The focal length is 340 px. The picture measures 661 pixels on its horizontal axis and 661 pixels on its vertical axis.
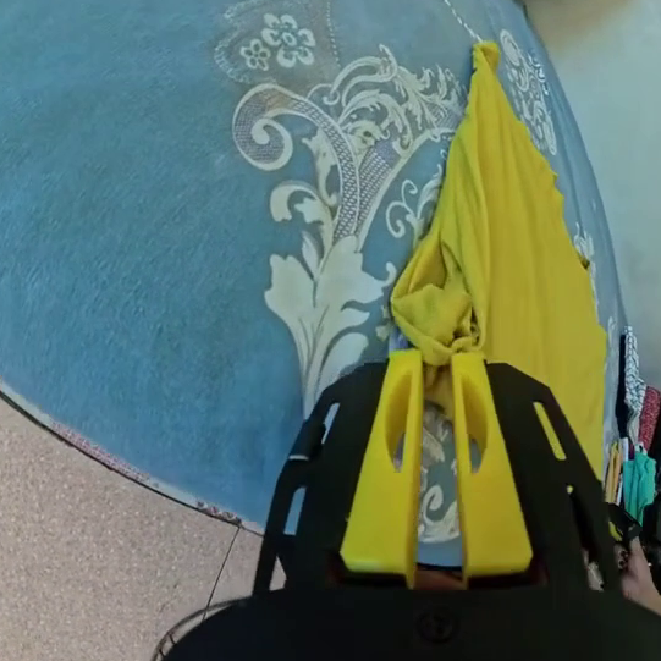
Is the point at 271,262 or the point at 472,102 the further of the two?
the point at 472,102

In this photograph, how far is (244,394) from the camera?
0.174m

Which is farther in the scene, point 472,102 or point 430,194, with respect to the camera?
point 472,102

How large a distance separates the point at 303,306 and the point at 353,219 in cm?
7.3

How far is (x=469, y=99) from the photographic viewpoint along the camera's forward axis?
1.091 feet

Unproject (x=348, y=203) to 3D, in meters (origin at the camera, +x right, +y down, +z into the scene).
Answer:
(0.009, -0.085, 0.226)

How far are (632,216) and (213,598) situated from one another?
1858 millimetres

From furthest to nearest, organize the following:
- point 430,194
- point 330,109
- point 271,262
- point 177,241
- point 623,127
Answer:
point 623,127, point 430,194, point 330,109, point 271,262, point 177,241

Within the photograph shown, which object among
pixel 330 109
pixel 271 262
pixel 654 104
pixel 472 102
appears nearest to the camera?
pixel 271 262

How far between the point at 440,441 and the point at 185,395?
0.631 feet

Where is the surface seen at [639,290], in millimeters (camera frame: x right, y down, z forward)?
(1340, -226, 1095)

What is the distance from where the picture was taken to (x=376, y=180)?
0.244 meters

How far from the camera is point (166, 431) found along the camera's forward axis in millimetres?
150

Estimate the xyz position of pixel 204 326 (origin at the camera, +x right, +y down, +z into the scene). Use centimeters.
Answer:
(-6.1, -0.3, 16.5)

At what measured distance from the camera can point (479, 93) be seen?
33.9cm

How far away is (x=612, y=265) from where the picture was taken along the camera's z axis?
992 mm

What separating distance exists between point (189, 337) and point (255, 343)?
1.35 inches

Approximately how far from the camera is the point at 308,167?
0.208 metres

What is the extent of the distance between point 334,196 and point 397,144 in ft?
0.308

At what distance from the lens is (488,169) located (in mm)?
315

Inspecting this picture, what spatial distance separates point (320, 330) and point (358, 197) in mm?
98

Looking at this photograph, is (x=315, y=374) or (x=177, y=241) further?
(x=315, y=374)

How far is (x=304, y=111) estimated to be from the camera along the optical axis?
20.8 centimetres
